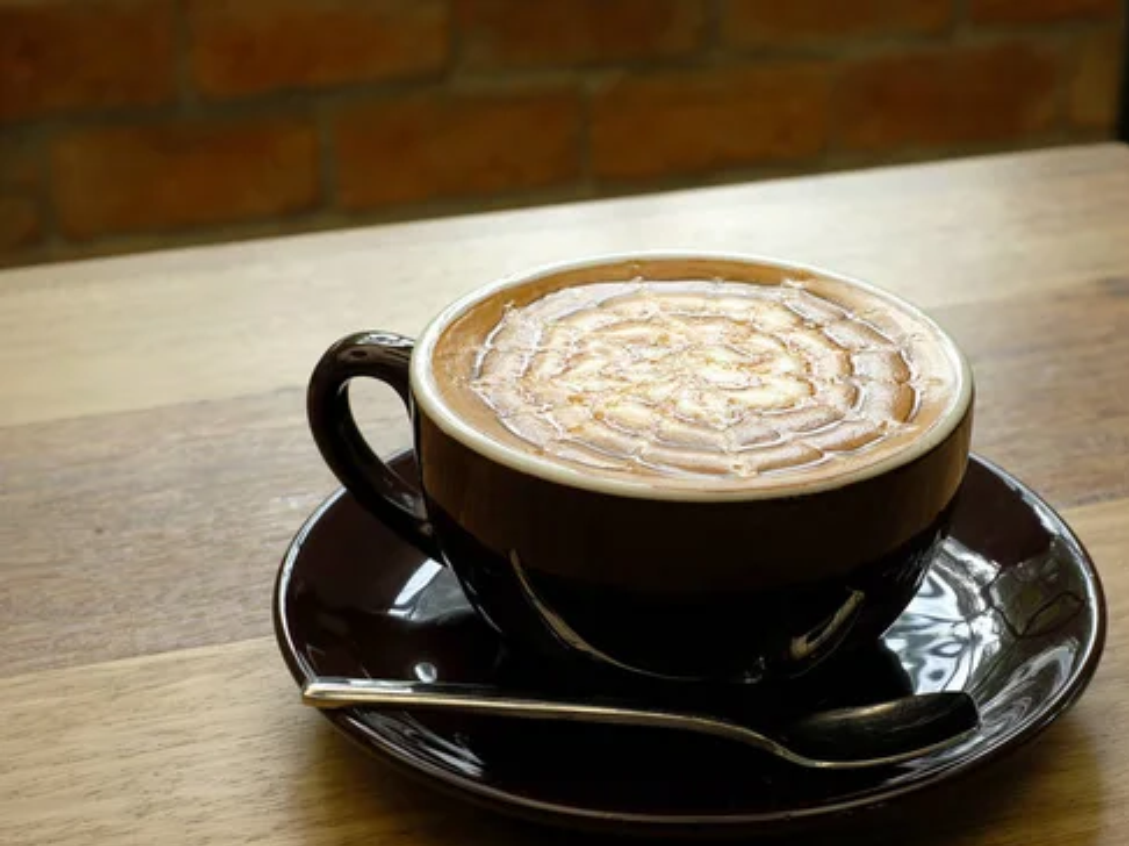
Tell me the distance from the viewpoint to the dark brown ceramic cup at (642, 538).
Answer:
501 mm
From the camera, how far is the coffee cup at (670, 459)?
Answer:
512 mm
Is the silver spoon more than 1000 mm from where the picture was taken?
Answer:
nope
What depth does the camera see the saucer at (686, 782) at?
Answer:
508 mm
distance from camera to the surface at (214, 782)?
Answer:
525 mm
Of the surface at (633, 730) and the surface at (63, 514), which one is farther from the camera?
Answer:
the surface at (63, 514)
